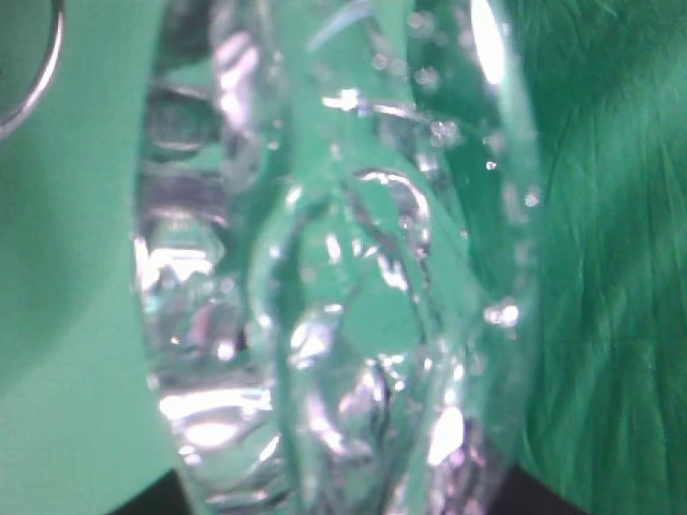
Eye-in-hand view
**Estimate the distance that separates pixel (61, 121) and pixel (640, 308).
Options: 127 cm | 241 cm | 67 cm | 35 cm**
35 cm

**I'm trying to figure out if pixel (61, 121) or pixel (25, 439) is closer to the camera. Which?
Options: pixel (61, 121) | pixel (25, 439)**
pixel (25, 439)

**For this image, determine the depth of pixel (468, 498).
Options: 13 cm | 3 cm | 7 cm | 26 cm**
7 cm

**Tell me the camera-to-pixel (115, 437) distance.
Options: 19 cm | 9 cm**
19 cm

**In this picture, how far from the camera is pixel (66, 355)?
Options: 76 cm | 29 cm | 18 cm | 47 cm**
18 cm

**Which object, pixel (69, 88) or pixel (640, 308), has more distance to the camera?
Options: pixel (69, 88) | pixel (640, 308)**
pixel (640, 308)

